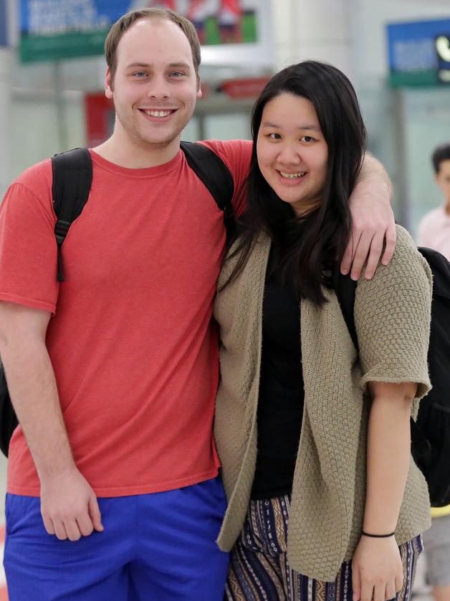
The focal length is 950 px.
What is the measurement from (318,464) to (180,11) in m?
6.93

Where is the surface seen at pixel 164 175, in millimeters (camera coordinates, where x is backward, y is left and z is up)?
(-2557, 163, 337)

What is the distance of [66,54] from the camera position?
7.71 meters

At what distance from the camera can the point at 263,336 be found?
2.49 m

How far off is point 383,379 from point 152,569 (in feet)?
2.69

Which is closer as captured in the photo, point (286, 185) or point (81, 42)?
point (286, 185)

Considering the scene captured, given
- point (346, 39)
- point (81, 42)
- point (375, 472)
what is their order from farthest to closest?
1. point (346, 39)
2. point (81, 42)
3. point (375, 472)

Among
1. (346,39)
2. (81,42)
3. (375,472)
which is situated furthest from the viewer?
(346,39)

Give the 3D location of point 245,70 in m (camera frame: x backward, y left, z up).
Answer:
(-11.59, -0.25, 2.81)

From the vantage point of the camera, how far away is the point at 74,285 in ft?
7.96

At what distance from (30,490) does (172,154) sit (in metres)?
0.97

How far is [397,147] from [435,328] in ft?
43.3

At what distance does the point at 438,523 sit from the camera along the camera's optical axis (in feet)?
13.8

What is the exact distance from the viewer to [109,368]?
8.05 ft

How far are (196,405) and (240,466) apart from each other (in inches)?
7.9

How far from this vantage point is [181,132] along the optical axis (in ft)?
8.52

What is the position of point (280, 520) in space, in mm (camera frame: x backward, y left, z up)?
(-2484, -145, -575)

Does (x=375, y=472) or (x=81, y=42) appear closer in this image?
(x=375, y=472)

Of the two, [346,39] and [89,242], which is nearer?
[89,242]

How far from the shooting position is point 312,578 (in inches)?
94.4

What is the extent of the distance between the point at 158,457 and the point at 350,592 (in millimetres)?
602

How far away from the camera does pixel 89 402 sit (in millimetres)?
2464

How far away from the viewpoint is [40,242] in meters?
2.36
